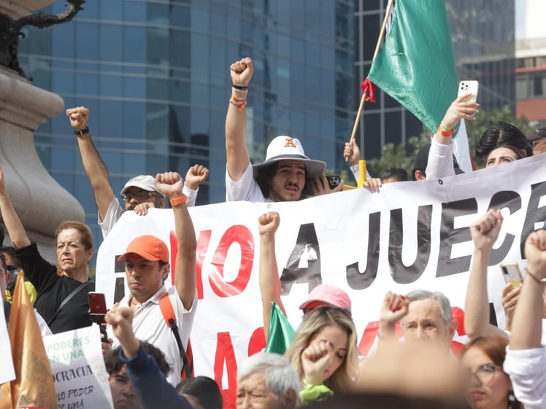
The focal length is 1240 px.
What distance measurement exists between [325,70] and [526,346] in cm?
5112

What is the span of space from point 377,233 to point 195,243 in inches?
48.9

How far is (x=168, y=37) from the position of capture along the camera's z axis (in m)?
49.8

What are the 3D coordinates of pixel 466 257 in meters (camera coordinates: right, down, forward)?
(0.98, 0.27, 6.31)

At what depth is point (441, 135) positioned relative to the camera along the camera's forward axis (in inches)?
251

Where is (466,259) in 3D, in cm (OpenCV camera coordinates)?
(99, 28, 630)

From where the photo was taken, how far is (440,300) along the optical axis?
4.59 m

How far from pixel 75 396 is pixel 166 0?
46105 mm

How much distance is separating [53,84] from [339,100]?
1304 centimetres

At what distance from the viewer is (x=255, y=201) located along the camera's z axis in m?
6.90

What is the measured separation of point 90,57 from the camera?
4906cm

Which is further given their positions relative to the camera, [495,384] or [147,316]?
[147,316]

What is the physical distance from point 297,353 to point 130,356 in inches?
24.4

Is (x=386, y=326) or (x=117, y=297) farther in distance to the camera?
(x=117, y=297)

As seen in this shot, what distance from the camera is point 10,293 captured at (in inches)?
262

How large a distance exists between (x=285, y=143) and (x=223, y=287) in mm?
866

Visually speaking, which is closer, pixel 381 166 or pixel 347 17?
pixel 381 166

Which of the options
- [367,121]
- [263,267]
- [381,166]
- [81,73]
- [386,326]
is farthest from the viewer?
[367,121]

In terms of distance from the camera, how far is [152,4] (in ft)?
163

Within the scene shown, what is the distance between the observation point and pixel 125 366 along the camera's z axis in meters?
4.62

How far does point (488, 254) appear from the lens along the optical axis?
4.56 m

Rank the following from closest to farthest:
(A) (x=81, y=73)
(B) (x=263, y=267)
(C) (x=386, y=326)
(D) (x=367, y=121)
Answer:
1. (C) (x=386, y=326)
2. (B) (x=263, y=267)
3. (A) (x=81, y=73)
4. (D) (x=367, y=121)

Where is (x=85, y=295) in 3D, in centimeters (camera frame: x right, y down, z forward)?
(-97, 47, 637)
